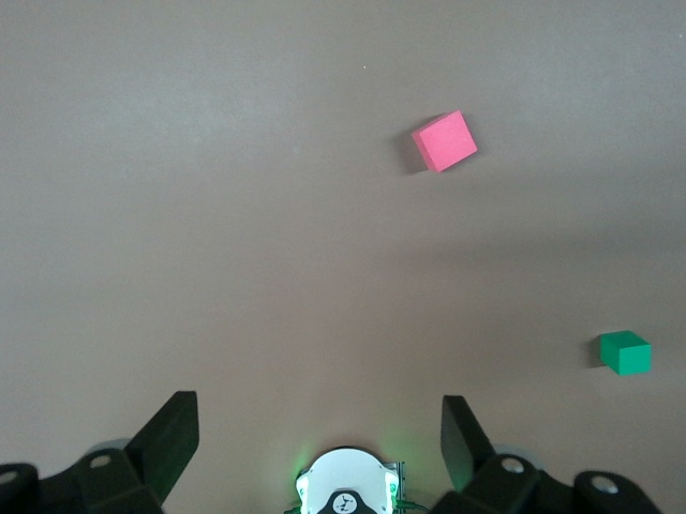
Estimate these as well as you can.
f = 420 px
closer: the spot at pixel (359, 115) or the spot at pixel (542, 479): The spot at pixel (542, 479)
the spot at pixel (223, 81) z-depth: 580 mm
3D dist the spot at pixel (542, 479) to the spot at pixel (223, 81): 609 mm
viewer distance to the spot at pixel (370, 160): 610 mm
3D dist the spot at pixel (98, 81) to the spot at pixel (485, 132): 555 mm
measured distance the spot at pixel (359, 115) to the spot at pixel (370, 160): 65 mm
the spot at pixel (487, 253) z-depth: 651 mm
